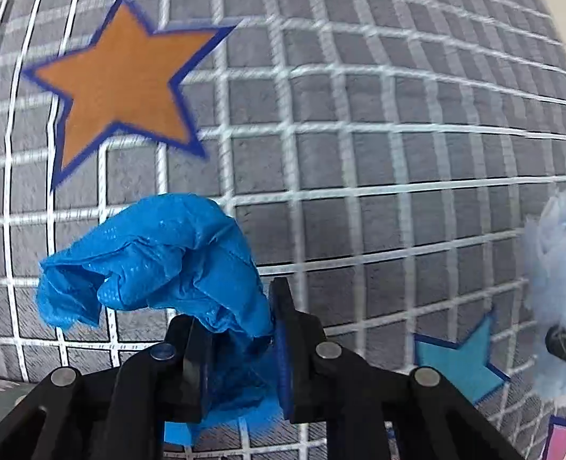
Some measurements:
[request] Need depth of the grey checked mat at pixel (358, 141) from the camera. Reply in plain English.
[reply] The camera is 21 cm from the grey checked mat at pixel (358, 141).
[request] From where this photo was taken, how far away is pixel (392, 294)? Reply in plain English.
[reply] 21 cm, roughly.
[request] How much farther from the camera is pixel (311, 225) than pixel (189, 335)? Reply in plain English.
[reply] Around 11 cm deeper.
